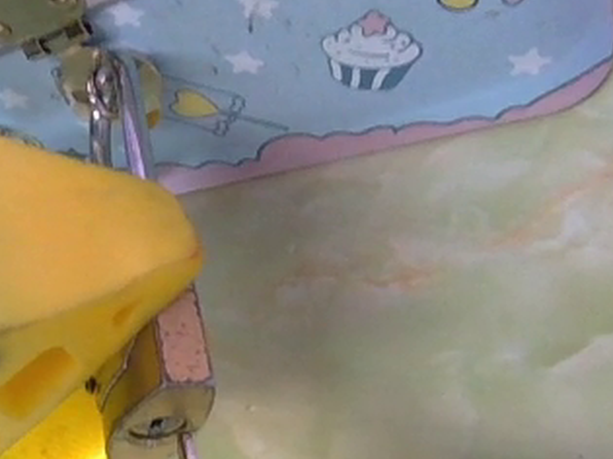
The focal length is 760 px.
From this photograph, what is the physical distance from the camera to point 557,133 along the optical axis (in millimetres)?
149

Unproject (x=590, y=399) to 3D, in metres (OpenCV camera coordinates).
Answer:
(0.045, 0.028, 0.124)

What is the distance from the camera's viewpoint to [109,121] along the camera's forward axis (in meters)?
0.143

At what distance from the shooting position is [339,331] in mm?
151

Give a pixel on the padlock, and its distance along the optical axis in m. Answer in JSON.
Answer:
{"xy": [164, 386], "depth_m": 0.097}

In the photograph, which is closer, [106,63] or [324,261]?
[106,63]

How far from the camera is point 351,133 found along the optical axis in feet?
0.528

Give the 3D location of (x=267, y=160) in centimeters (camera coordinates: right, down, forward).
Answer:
(-0.9, -1.5, 17.2)

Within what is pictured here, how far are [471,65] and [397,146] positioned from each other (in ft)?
0.091

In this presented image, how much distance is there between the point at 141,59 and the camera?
0.142 metres

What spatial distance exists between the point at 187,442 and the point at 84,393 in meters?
0.017

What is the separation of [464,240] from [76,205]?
8.0 centimetres

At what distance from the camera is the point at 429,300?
5.72 inches

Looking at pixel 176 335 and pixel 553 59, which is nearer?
pixel 176 335

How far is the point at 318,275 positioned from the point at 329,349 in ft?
0.056

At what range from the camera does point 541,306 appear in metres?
0.135

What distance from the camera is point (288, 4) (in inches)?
5.13

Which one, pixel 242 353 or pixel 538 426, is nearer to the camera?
pixel 538 426
